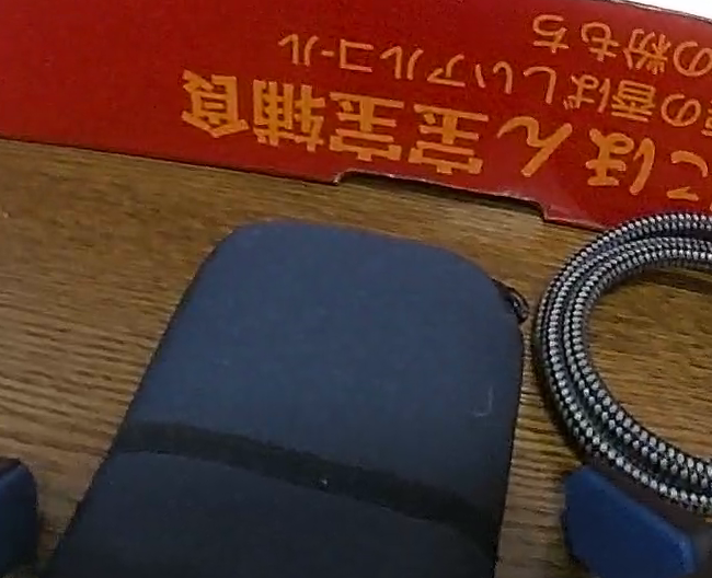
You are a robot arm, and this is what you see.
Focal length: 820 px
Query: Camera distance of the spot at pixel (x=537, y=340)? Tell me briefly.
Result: I'd say 19.0 centimetres.
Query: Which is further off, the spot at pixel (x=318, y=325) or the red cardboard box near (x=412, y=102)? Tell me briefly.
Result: Probably the red cardboard box near (x=412, y=102).
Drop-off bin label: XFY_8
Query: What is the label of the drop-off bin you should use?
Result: The drop-off bin label is XFY_8.
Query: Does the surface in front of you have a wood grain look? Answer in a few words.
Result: Yes, it does
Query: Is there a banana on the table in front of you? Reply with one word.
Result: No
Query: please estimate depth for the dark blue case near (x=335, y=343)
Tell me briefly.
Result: Around 15.1 centimetres.
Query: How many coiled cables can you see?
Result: Just one
